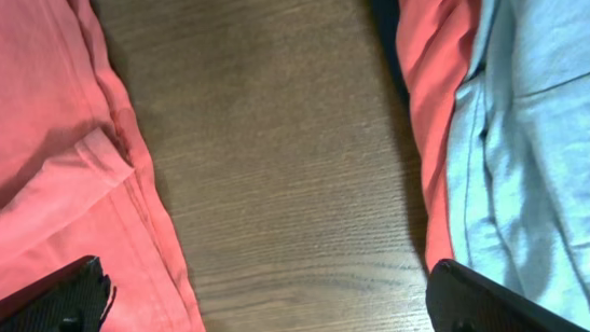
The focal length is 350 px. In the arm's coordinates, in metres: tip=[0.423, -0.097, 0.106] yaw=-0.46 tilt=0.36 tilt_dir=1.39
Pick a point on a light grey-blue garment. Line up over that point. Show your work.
Light grey-blue garment: pixel (532, 148)
Going straight down, the gripper lands at: (287, 190)
Gap right in the image ≈ 0.104 m
Gap up in the image ≈ 0.030 m
Image right, in the arm's axes = (cos(yaw), sin(yaw)) = (cos(-0.46), sin(-0.46)) = (0.896, -0.444)
Image up, in the arm's axes = (-sin(yaw), cos(yaw)) = (0.444, 0.896)
Move = gap right × image right + gap up × image up = 0.104 × (0.896, -0.444) + 0.030 × (0.444, 0.896) = (0.107, -0.019) m
New position = tip + move = (0.423, -0.097) + (0.107, -0.019) = (0.530, -0.116) m
Length of the move = √(0.107² + (-0.019)²) = 0.109 m
Lined up already (within 0.02 m)? 0.109 ≥ 0.02, so no
